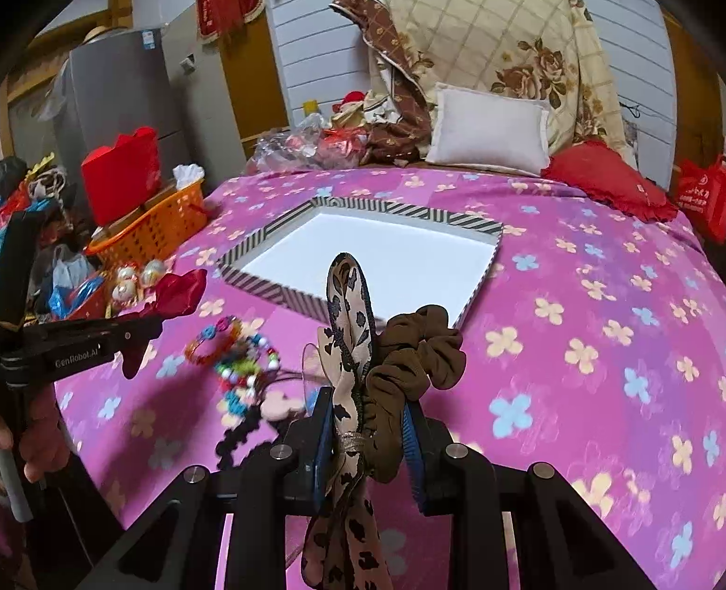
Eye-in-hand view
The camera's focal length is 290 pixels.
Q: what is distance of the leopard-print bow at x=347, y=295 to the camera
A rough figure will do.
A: 13 cm
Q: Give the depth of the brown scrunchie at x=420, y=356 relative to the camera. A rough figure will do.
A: 13 cm
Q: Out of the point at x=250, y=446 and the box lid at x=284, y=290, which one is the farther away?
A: the box lid at x=284, y=290
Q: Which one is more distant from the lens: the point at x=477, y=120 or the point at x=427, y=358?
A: the point at x=477, y=120
